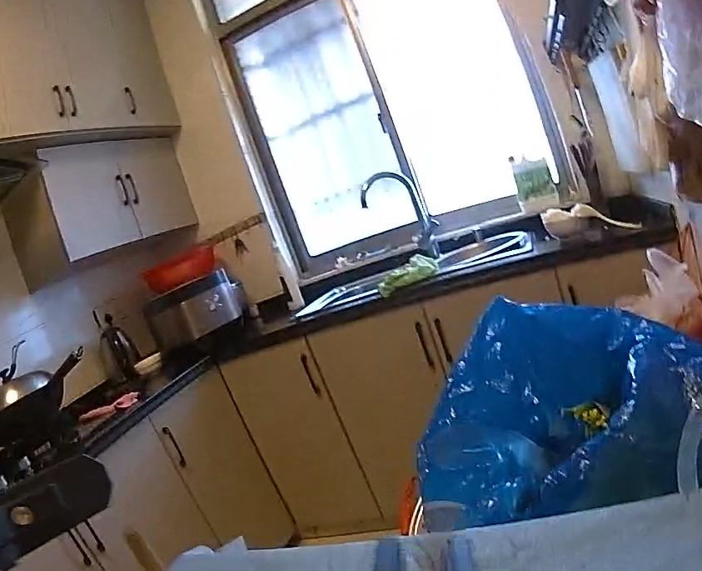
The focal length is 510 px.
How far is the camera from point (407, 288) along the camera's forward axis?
54.73 inches

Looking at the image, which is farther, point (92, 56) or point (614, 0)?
point (92, 56)

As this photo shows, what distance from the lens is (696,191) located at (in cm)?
74.6

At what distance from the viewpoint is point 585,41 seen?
4.298 ft

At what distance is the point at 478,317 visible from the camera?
1331 millimetres

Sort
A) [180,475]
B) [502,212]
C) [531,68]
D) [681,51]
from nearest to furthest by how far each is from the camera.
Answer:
[681,51], [180,475], [531,68], [502,212]

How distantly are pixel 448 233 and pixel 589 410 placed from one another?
4.390ft

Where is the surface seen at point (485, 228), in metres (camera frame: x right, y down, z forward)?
(0.459, -0.209, 1.743)

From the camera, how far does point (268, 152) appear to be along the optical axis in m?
2.145

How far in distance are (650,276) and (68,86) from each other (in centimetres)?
188.3

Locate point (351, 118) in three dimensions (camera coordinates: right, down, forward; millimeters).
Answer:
(-12, -686, 2020)

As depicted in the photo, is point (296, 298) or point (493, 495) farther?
point (296, 298)

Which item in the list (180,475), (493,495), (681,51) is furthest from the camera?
(180,475)

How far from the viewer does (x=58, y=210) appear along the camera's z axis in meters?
1.507

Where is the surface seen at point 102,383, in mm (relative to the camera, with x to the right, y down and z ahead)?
(-974, 323, 1800)

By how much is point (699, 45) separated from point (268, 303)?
1.917 m

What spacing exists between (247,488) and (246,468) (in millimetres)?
67

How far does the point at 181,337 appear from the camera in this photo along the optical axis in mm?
1627

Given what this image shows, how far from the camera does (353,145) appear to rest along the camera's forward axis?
2043 mm

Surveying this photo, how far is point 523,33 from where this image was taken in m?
1.619

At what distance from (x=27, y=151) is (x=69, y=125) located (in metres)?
0.172

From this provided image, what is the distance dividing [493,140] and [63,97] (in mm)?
1549

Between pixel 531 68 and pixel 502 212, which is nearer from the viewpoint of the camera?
pixel 531 68
